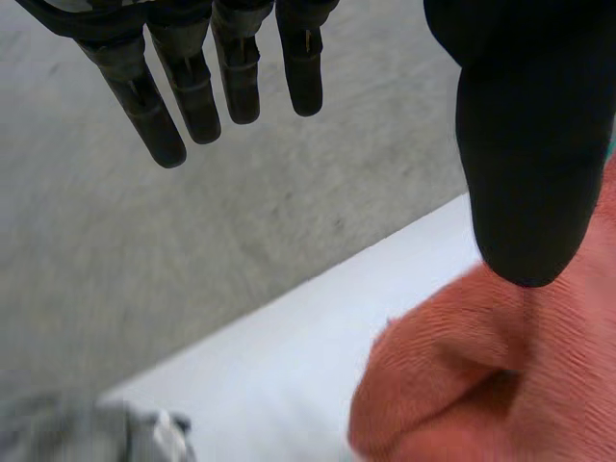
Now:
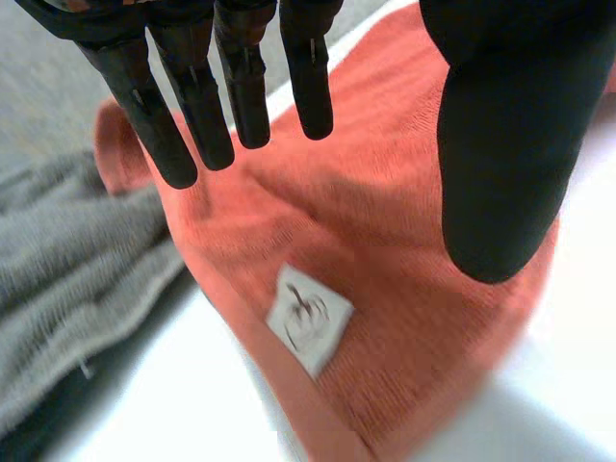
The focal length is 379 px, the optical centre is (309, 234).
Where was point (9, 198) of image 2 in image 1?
out of view
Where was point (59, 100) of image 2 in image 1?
[83, 281]
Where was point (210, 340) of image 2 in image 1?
out of view
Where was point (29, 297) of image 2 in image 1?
out of view
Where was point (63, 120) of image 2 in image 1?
[80, 299]
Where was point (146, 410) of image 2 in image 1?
out of view
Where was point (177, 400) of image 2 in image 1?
out of view
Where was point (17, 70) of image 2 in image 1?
[58, 254]
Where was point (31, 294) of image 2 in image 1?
out of view
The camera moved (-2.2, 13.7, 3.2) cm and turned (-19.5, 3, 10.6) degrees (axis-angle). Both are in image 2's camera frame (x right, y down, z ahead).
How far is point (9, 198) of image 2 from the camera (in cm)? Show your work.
In image 1: out of view, so can't triangulate
Depth ≈ 28.7 cm
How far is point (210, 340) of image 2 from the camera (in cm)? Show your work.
In image 1: out of view, so can't triangulate
Depth ≈ 22.9 cm
